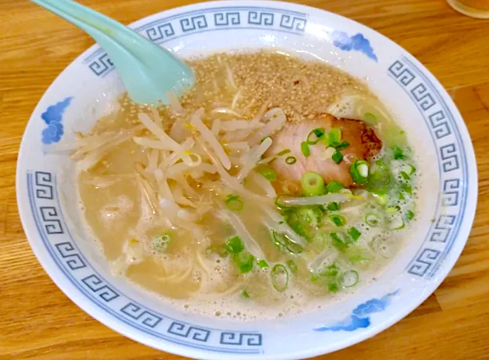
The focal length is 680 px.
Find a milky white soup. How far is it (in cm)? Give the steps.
Pixel: (249, 187)
Endpoints: (79, 198), (416, 177)
Size in the image = √((416 - 79)² + (198 - 177)²) = 338 px
Real size ≈ 15.5 cm
Depth = focal length × real size / size in the image = 680 × 15.5 / 338 = 31.2 cm
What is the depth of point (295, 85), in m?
0.356
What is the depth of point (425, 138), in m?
0.317
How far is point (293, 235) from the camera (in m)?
0.303
